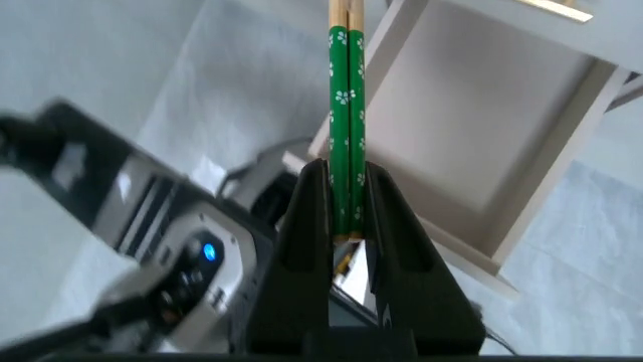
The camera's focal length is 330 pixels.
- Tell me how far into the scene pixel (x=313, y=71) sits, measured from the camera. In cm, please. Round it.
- 112 centimetres
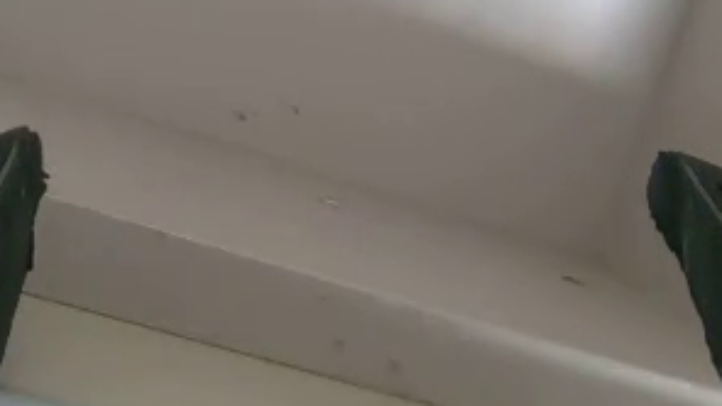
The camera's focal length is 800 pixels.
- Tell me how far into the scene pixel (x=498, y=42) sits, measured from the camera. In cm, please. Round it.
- 28 centimetres
